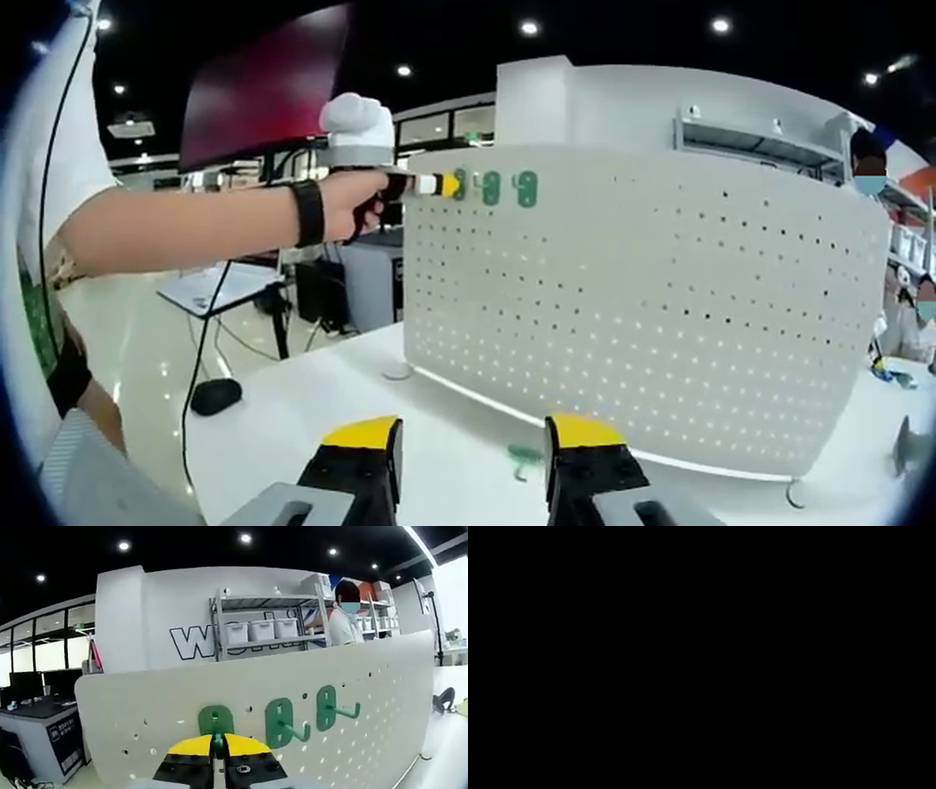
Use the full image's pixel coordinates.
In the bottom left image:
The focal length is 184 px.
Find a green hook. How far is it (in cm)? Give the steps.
Pixel: (217, 719)
Edges: (198, 720), (233, 718)
Apparent size = √((233 − 198)² + (720 − 718)²) = 35 px
True size ≈ 2.6 cm
Distance from the camera = focal length × true size / apparent size = 184 × 2.6 / 35 = 13.7 cm
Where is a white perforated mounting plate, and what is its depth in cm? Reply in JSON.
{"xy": [366, 688], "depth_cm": 15.1}
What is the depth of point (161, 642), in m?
2.509
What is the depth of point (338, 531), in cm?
209.2
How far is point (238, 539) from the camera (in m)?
2.460
